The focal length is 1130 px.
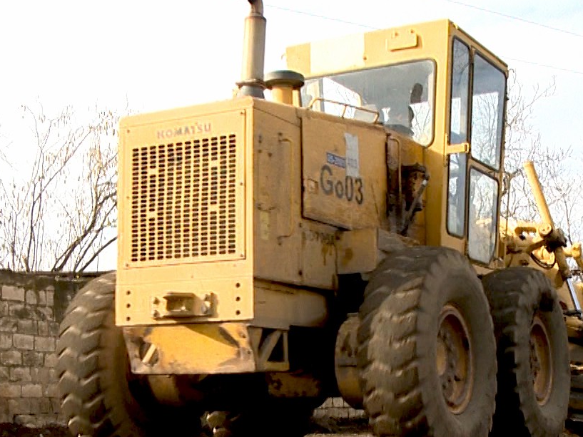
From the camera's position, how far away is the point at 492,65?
32.4 ft

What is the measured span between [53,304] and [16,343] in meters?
0.74

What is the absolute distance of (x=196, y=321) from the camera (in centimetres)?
700

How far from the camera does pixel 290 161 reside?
7.39 m

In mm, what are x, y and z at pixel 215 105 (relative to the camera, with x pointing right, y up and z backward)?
(-483, 713, -7239)

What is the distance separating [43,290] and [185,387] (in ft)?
17.9

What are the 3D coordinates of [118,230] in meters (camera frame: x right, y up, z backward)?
(-1.13, -0.08, -7.39)

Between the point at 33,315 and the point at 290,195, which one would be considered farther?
the point at 33,315

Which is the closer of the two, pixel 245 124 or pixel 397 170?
pixel 245 124

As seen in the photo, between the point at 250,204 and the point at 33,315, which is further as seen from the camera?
the point at 33,315

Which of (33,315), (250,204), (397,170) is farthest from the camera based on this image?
(33,315)

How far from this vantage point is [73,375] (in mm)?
7518

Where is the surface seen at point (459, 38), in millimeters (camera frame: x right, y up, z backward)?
(1350, 1444, -9133)

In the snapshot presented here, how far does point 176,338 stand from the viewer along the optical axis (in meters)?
7.12

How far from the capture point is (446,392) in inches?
297

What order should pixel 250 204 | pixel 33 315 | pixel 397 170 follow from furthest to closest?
pixel 33 315 > pixel 397 170 > pixel 250 204

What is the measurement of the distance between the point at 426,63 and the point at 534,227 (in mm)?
3423

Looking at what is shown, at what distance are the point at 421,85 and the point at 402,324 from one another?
2790mm

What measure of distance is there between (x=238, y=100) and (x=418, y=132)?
223 cm

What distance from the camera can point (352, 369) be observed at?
23.2 feet

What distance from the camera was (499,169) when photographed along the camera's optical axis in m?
10.1

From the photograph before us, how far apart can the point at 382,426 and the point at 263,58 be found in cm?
277

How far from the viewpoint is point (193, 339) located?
7.07 m
